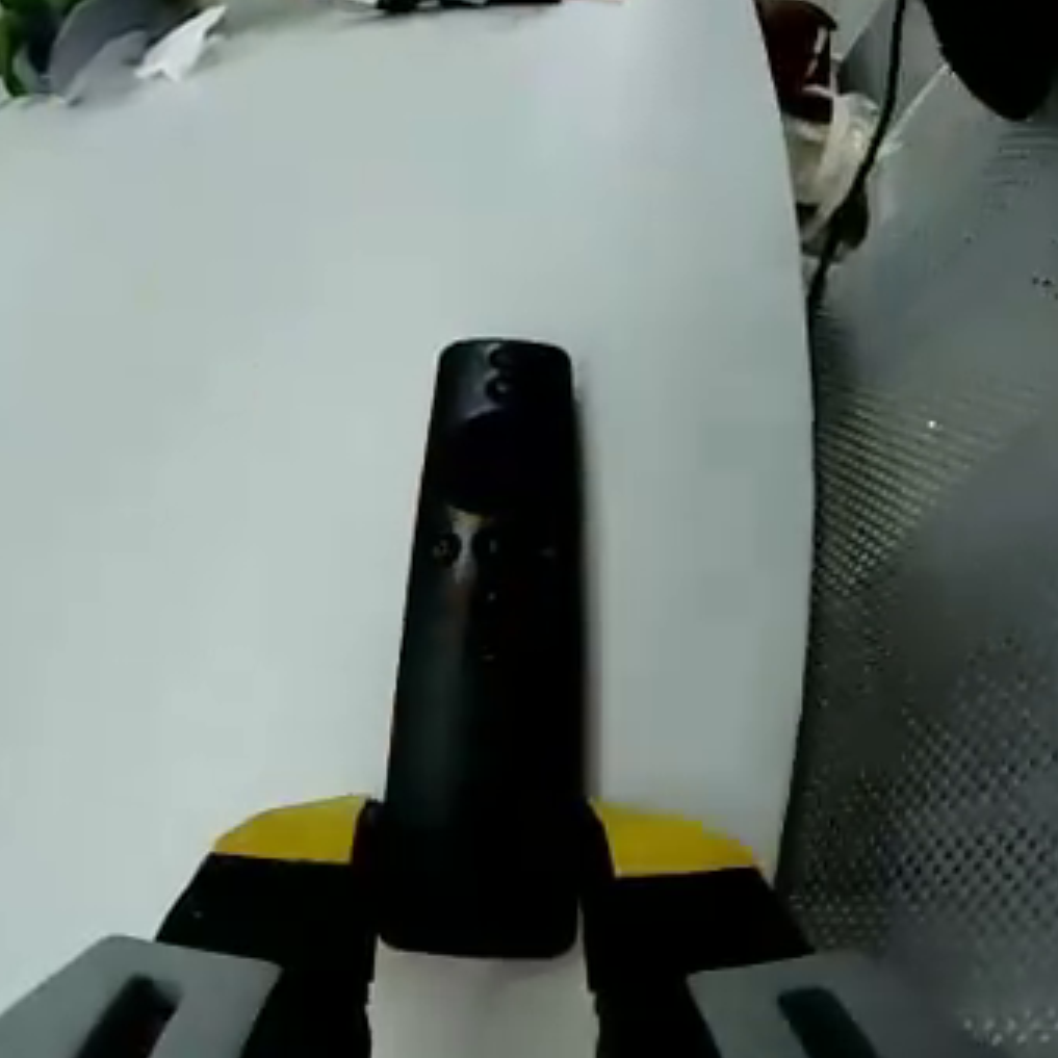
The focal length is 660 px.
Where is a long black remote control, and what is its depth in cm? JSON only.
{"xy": [475, 834], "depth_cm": 9.7}
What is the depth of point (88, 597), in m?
0.14
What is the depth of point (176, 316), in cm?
20.4
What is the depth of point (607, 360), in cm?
18.8
